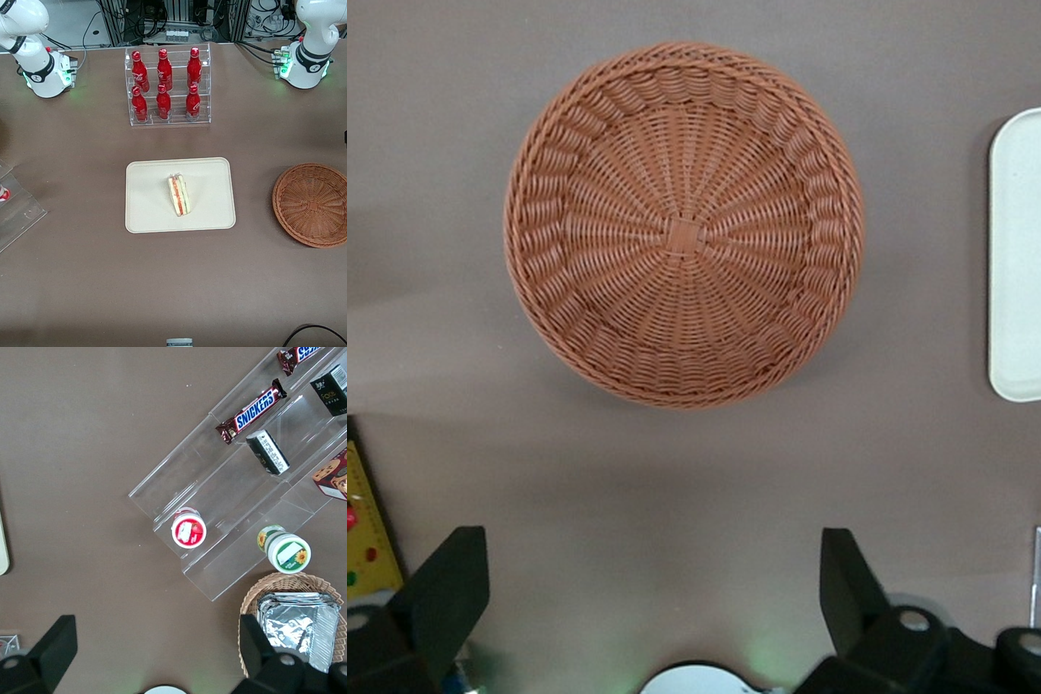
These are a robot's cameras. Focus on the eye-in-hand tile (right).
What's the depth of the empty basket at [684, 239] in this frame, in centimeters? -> 50.5
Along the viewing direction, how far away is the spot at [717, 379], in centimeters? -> 51.5
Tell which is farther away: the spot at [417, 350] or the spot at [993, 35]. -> spot at [417, 350]
